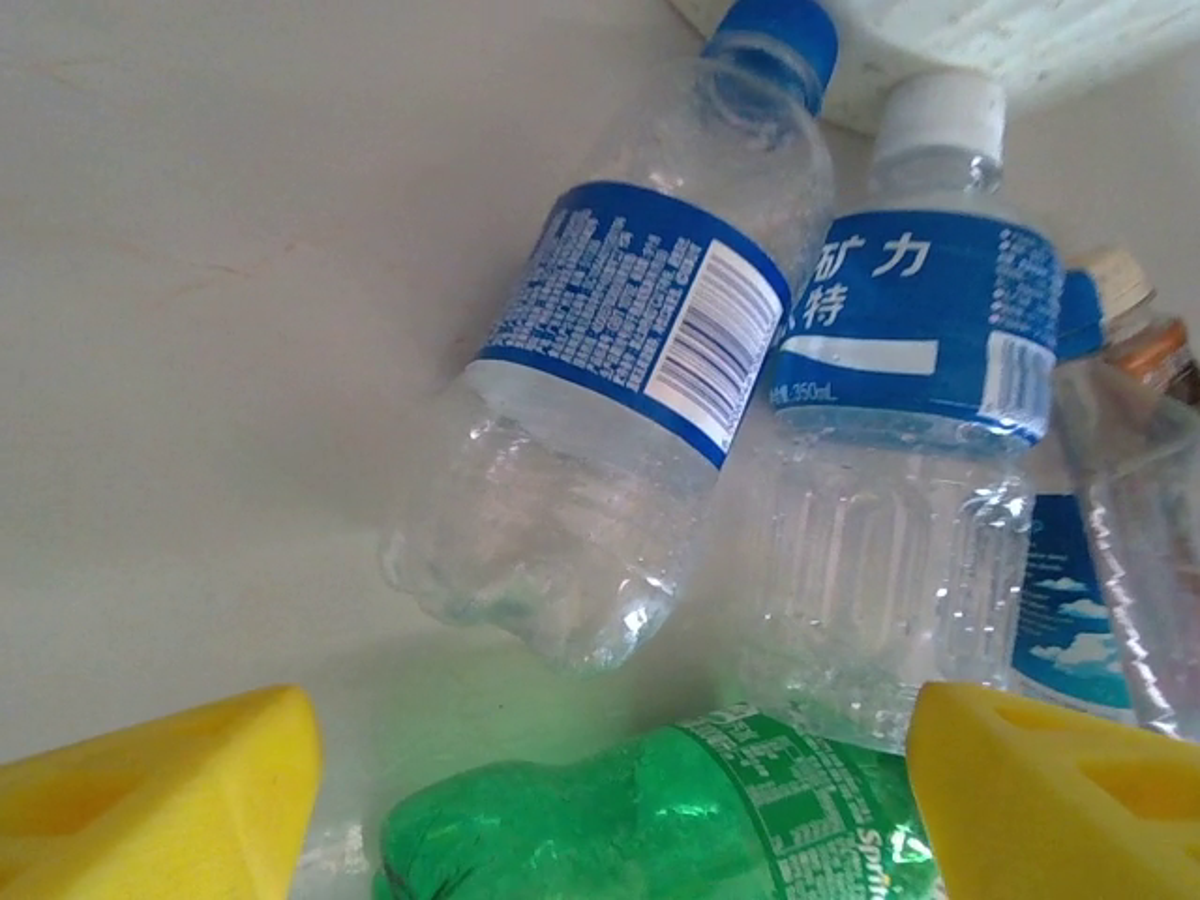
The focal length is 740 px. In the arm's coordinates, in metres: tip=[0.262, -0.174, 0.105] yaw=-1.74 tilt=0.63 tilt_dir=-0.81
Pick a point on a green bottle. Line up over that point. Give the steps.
Green bottle: at (657, 825)
Going straight down, the gripper lands at: (513, 649)
Error right in the image: about 0.025 m
Error up in the image: about -0.034 m
Image right, in the arm's axes = (cos(yaw), sin(yaw)) = (cos(-1.74), sin(-1.74)) = (-0.168, -0.986)
Image up, in the arm's axes = (-sin(yaw), cos(yaw)) = (0.986, -0.168)
Move = error right * image right + error up * image up = 0.025 * (-0.168, -0.986) + (-0.034) * (0.986, -0.168) = (-0.038, -0.019) m
New position = tip + move = (0.262, -0.174) + (-0.038, -0.019) = (0.224, -0.193) m
Length of the move = sqrt((-0.038)^2 + (-0.019)^2) = 0.042 m
Lined up to begin with (within 0.02 m)? 0.042 >= 0.02, so no
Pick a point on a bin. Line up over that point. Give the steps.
Bin: at (996, 32)
Going straight down, the gripper lands at: (513, 649)
Error right in the image: about 0.107 m
Error up in the image: about 0.130 m
Image right, in the arm's axes = (cos(yaw), sin(yaw)) = (cos(-1.74), sin(-1.74)) = (-0.168, -0.986)
Image up, in the arm's axes = (-sin(yaw), cos(yaw)) = (0.986, -0.168)
Move = error right * image right + error up * image up = 0.107 * (-0.168, -0.986) + 0.130 * (0.986, -0.168) = (0.110, -0.127) m
New position = tip + move = (0.262, -0.174) + (0.110, -0.127) = (0.372, -0.301) m
Length of the move = sqrt(0.110^2 + (-0.127)^2) = 0.168 m
Lined up to begin with (within 0.02 m)? 0.168 >= 0.02, so no
